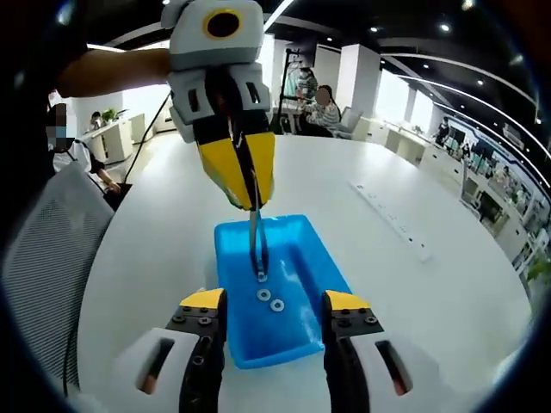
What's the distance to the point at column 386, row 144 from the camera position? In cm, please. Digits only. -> 248
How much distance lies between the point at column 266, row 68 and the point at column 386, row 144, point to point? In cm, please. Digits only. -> 285
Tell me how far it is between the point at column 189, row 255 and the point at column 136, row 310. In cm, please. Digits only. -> 12
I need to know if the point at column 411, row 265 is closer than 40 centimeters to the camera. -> Yes.
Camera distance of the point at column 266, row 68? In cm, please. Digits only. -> 299
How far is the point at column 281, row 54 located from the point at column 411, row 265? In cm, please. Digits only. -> 433
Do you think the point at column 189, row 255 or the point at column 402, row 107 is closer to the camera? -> point at column 189, row 255
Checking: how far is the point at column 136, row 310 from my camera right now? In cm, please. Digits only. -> 15
